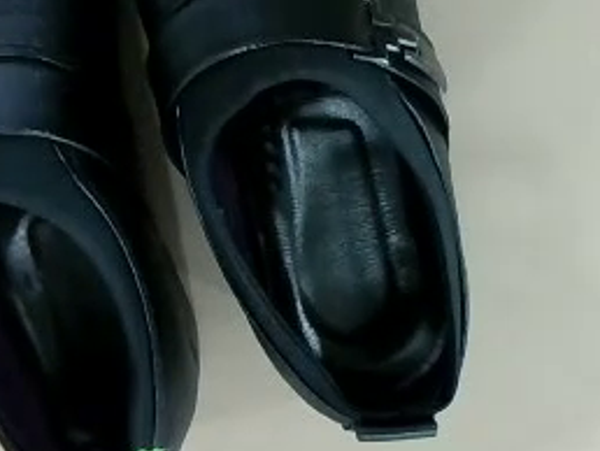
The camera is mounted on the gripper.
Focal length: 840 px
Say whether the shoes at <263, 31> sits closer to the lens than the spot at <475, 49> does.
yes
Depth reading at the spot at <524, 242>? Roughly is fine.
about 326 millimetres
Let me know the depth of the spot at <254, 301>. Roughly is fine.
about 237 millimetres
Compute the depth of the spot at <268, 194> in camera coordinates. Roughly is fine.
about 239 millimetres
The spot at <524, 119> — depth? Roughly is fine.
about 312 millimetres
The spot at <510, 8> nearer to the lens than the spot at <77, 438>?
no
